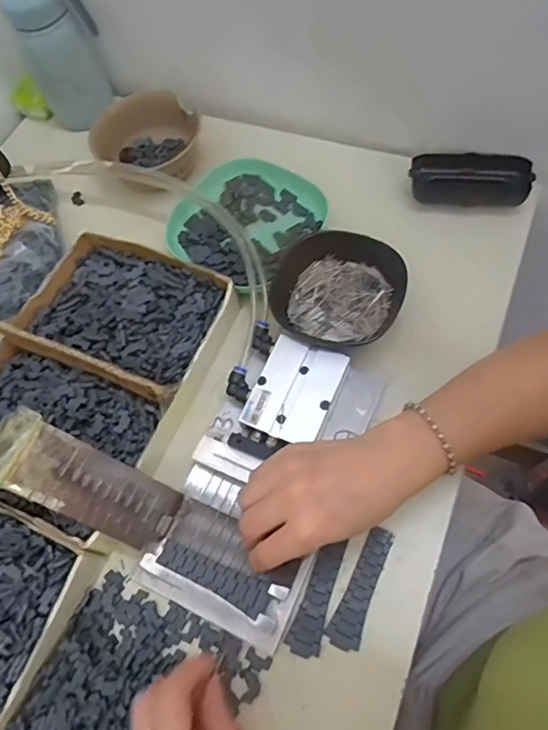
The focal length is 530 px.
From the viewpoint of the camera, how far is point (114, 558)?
414 mm

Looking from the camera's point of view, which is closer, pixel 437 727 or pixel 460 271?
pixel 437 727

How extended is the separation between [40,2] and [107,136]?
130 mm

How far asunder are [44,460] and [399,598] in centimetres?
26.8

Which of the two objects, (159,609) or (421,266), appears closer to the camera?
(159,609)

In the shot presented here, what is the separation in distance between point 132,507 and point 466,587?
34.7 cm

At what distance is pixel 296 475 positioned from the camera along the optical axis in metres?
0.332

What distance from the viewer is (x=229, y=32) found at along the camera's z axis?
0.534 m

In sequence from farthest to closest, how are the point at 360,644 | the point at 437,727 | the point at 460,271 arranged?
the point at 460,271 > the point at 437,727 > the point at 360,644

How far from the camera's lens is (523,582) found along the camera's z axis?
0.512 metres

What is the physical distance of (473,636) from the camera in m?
0.490

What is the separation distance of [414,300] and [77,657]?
440 millimetres

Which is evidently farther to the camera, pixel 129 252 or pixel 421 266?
pixel 421 266

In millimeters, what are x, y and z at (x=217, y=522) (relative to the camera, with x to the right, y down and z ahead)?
(-42, 116, 396)

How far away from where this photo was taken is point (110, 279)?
0.495 m

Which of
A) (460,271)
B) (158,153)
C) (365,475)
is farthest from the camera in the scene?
(158,153)

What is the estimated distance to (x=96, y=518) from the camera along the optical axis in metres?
0.379

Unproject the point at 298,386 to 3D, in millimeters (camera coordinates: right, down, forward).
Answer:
(20, 17, 424)

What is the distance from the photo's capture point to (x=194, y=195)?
0.488m

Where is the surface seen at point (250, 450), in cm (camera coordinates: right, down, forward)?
(-1.8, 6.5, 40.9)

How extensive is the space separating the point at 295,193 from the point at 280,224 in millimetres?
34

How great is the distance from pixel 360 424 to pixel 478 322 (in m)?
0.201

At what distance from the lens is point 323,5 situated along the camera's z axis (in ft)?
1.458
